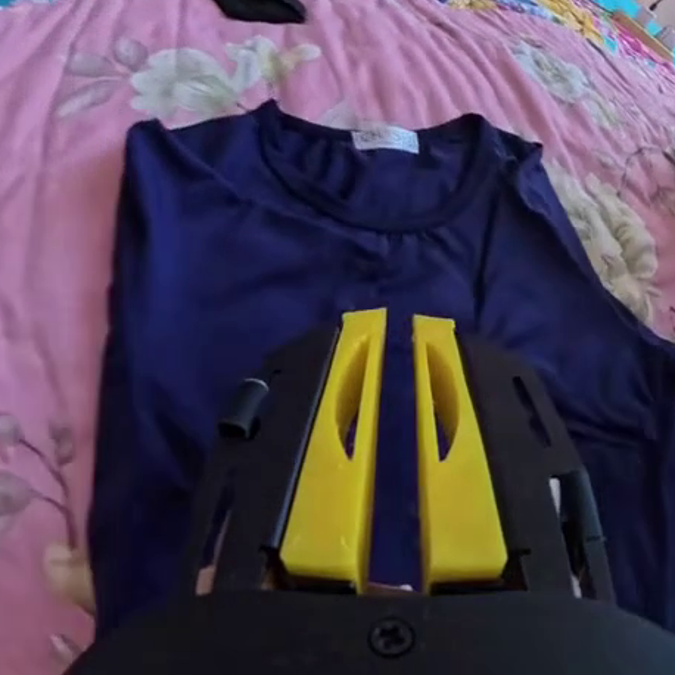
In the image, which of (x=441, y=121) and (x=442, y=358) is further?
(x=441, y=121)

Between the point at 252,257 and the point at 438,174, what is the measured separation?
6.75 inches

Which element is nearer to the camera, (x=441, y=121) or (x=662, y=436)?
(x=662, y=436)

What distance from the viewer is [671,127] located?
1.573 feet

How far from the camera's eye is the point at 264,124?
28.2cm

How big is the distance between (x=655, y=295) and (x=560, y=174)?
15.9cm

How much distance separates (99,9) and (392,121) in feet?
1.105

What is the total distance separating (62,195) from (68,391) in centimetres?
13.0

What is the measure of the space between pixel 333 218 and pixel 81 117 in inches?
8.38

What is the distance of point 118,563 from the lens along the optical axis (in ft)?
0.570

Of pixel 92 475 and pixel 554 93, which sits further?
pixel 554 93

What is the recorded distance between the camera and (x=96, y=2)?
0.316 m

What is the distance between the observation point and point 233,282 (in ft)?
0.803

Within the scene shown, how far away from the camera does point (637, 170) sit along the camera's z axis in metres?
0.402

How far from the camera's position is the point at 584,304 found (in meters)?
0.302

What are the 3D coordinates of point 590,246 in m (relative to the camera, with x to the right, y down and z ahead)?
(0.239, -0.086, 0.339)

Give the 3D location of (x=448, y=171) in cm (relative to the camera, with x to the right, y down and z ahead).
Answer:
(9.0, -13.9, 32.0)

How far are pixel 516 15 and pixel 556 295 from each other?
20.87 inches

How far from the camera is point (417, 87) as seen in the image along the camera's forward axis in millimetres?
345

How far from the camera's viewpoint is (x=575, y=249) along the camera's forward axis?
1.058 feet

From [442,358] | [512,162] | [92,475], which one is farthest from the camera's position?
[512,162]

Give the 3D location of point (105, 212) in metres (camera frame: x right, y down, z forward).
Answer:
(-0.152, -0.076, 0.241)

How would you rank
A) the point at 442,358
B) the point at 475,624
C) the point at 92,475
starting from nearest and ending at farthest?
the point at 475,624
the point at 442,358
the point at 92,475
